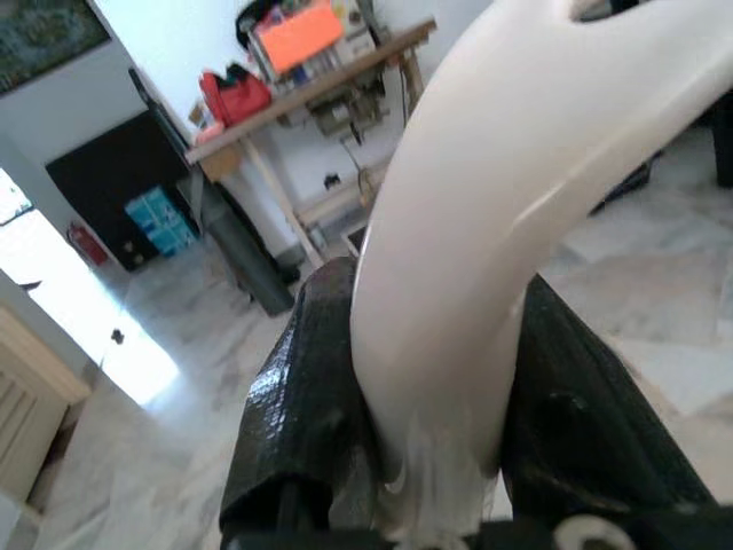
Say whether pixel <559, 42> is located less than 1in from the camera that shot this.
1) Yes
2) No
2
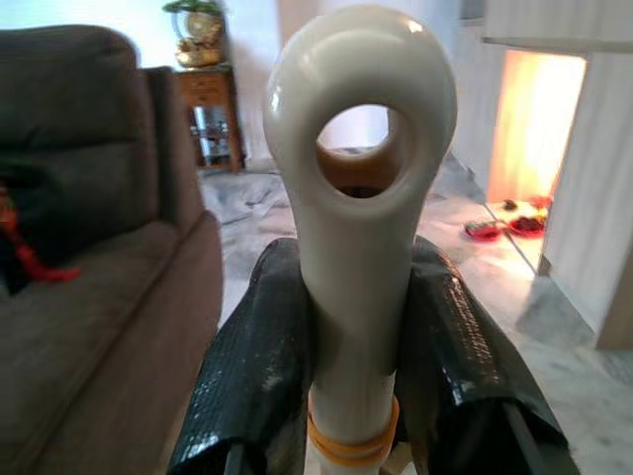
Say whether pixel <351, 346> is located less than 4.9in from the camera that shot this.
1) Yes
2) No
1
